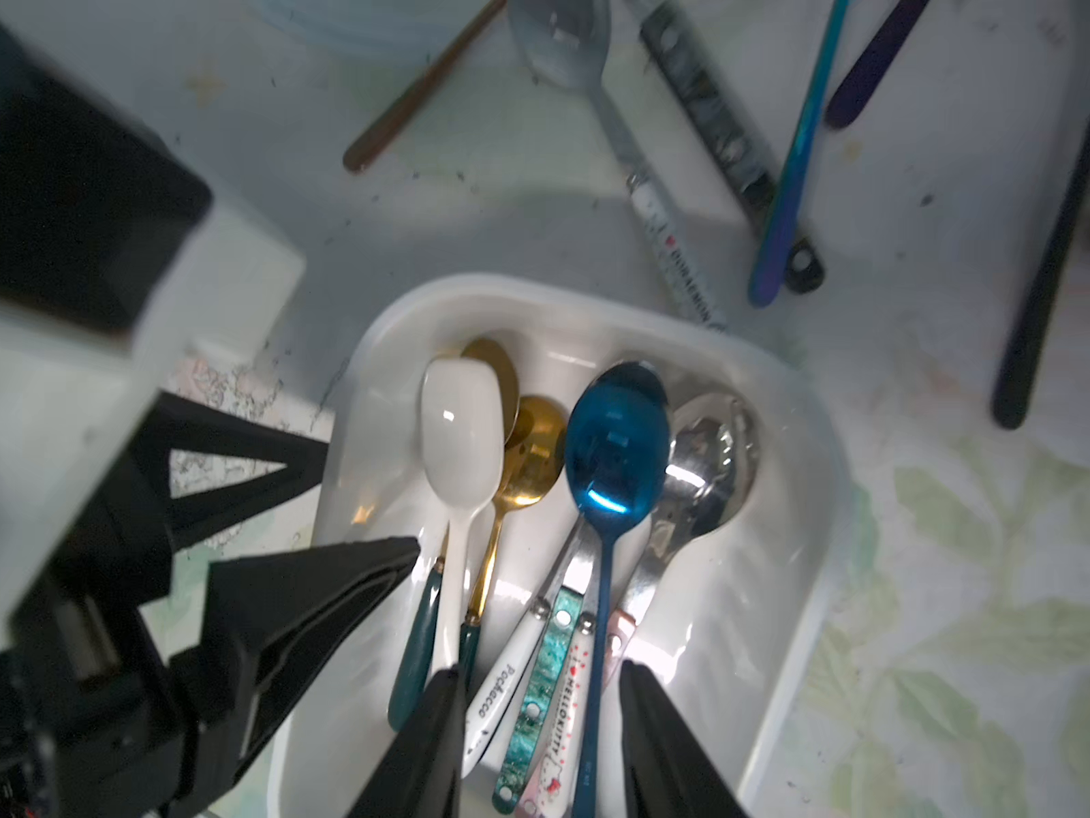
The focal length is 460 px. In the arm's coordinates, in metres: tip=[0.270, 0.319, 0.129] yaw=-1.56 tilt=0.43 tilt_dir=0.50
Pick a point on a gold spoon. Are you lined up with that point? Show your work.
Gold spoon: at (536, 454)
Spot straight below the gripper: (580, 514)
Gap right in the image ≈ -0.018 m
Gap up in the image ≈ 0.026 m
Image right, in the arm's axes = (cos(yaw), sin(yaw)) = (cos(-1.56), sin(-1.56)) = (0.011, -1.000)
Image up, in the arm's axes = (-sin(yaw), cos(yaw)) = (1.000, 0.011)
Move = gap right * image right + gap up * image up = -0.018 * (0.011, -1.000) + 0.026 * (1.000, 0.011) = (0.026, 0.018) m
Target = tip + move = (0.270, 0.319) + (0.026, 0.018) = (0.296, 0.337) m
Distance to move = sqrt(0.026^2 + 0.018^2) = 0.032 m
Lined up (within 0.02 m)? 0.032 >= 0.02, so no
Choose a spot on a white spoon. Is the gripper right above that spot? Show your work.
White spoon: at (460, 425)
Spot straight below the gripper: (580, 514)
Gap right in the image ≈ -0.044 m
Gap up in the image ≈ 0.039 m
Image right, in the arm's axes = (cos(yaw), sin(yaw)) = (cos(-1.56), sin(-1.56)) = (0.011, -1.000)
Image up, in the arm's axes = (-sin(yaw), cos(yaw)) = (1.000, 0.011)
Move = gap right * image right + gap up * image up = -0.044 * (0.011, -1.000) + 0.039 * (1.000, 0.011) = (0.039, 0.044) m
Target = tip + move = (0.270, 0.319) + (0.039, 0.044) = (0.309, 0.363) m
Distance to move = sqrt(0.039^2 + 0.044^2) = 0.059 m
Lined up (within 0.02 m)? 0.059 >= 0.02, so no
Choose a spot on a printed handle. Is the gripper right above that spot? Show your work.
Printed handle: at (559, 35)
Spot straight below the gripper: (580, 514)
Gap right in the image ≈ -0.012 m
Gap up in the image ≈ 0.192 m
Image right, in the arm's axes = (cos(yaw), sin(yaw)) = (cos(-1.56), sin(-1.56)) = (0.011, -1.000)
Image up, in the arm's axes = (-sin(yaw), cos(yaw)) = (1.000, 0.011)
Move = gap right * image right + gap up * image up = -0.012 * (0.011, -1.000) + 0.192 * (1.000, 0.011) = (0.192, 0.014) m
Target = tip + move = (0.270, 0.319) + (0.192, 0.014) = (0.462, 0.333) m
Distance to move = sqrt(0.192^2 + 0.014^2) = 0.193 m
Lined up (within 0.02 m)? 0.193 >= 0.02, so no
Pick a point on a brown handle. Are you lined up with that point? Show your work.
Brown handle: at (422, 85)
Spot straight below the gripper: (580, 514)
Gap right in the image ≈ -0.073 m
Gap up in the image ≈ 0.179 m
Image right, in the arm's axes = (cos(yaw), sin(yaw)) = (cos(-1.56), sin(-1.56)) = (0.011, -1.000)
Image up, in the arm's axes = (-sin(yaw), cos(yaw)) = (1.000, 0.011)
Move = gap right * image right + gap up * image up = -0.073 * (0.011, -1.000) + 0.179 * (1.000, 0.011) = (0.178, 0.075) m
Target = tip + move = (0.270, 0.319) + (0.178, 0.075) = (0.448, 0.394) m
Distance to move = sqrt(0.178^2 + 0.075^2) = 0.193 m
Lined up (within 0.02 m)? 0.193 >= 0.02, so no
